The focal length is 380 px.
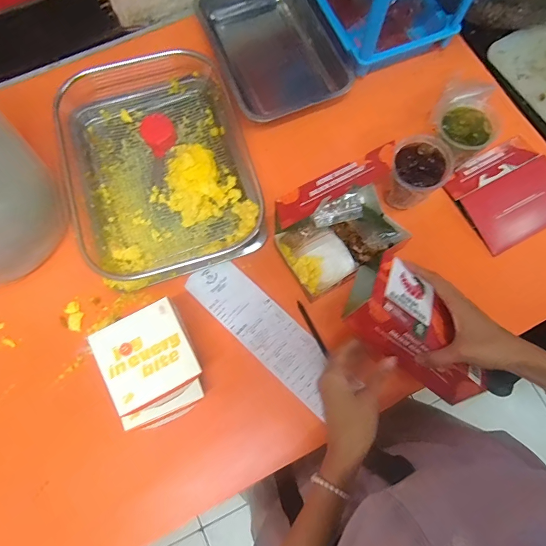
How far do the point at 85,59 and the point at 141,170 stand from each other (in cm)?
29.0

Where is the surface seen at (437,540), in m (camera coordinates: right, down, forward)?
(0.097, 0.158, 0.225)

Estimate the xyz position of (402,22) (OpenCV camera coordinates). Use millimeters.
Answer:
(254, -491, 745)

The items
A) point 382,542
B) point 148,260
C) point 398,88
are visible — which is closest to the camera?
point 382,542

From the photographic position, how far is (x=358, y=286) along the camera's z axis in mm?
528

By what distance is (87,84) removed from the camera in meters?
0.645

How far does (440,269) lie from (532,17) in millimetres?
475

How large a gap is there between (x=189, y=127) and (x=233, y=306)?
1.112ft

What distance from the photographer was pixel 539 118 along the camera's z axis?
692 millimetres

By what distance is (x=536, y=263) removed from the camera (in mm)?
691

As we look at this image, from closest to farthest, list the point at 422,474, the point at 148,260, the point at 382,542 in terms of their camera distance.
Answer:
the point at 382,542
the point at 422,474
the point at 148,260

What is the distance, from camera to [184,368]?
0.467 meters

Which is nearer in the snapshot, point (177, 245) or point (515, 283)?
point (177, 245)

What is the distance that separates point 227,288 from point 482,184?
1.530 ft

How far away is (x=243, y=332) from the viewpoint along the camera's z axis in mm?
574

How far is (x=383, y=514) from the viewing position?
275 mm

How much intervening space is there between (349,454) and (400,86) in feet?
2.072

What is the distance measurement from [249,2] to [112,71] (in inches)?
12.67

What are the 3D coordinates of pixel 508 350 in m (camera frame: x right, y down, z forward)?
(0.256, 0.084, 0.413)

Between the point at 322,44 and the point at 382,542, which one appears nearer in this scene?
the point at 382,542

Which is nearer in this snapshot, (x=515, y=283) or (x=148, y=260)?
(x=148, y=260)

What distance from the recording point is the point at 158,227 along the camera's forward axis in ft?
2.045

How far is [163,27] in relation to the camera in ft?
2.516
